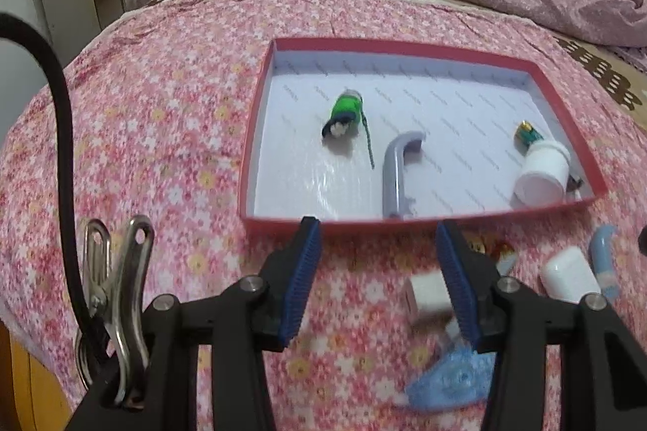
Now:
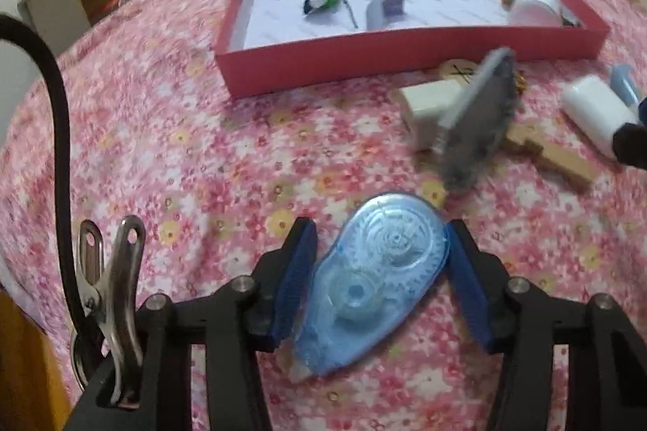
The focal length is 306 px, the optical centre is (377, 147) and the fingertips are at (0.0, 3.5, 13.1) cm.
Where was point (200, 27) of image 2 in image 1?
[210, 115]
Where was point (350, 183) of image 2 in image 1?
[357, 344]
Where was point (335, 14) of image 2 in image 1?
[354, 139]
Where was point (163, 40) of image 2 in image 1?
[170, 113]
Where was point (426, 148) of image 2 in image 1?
[420, 325]
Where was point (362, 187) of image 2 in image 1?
[366, 349]
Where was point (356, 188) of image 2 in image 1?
[361, 349]
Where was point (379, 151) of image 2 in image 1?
[381, 318]
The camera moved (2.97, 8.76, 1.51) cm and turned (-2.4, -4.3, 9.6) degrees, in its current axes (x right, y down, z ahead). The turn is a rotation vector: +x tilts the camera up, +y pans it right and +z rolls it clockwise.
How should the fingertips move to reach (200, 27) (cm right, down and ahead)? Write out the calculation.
In image 1: (210, 115)
Lens distortion: too large to triangulate
Estimated depth: about 21.3 cm
Right of the camera: about -15.0 cm
Down from the camera: about -10.1 cm
Offset = (right, down, depth) - fingertips = (-15.0, -10.1, 21.3) - (0.0, 3.5, 13.1) = (-15.0, -13.6, 8.2) cm
Would the fingertips close on that exact spot? no
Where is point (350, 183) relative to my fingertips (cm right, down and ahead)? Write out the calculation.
In image 1: (357, 344)
Lens distortion: too large to triangulate
Estimated depth: about 13.5 cm
Right of the camera = (x - centre x) * depth / focal length = (350 - 377) * 13.5 / 306 = -1.2 cm
Down from the camera = (y - centre y) * depth / focal length = (183 - 147) * 13.5 / 306 = 1.6 cm
Offset = (right, down, depth) - fingertips = (-1.2, 1.6, 13.5) - (0.0, 3.5, 13.1) = (-1.2, -1.9, 0.4) cm
Would the fingertips close on that exact spot? maybe
